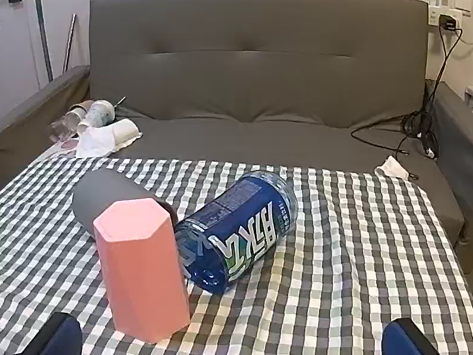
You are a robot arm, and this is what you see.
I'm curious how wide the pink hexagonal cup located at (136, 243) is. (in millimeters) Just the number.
54

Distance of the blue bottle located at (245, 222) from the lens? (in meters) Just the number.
0.288

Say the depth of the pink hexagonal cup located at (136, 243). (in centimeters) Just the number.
22.0

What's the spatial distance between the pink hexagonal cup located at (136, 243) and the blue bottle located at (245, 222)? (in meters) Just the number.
0.097

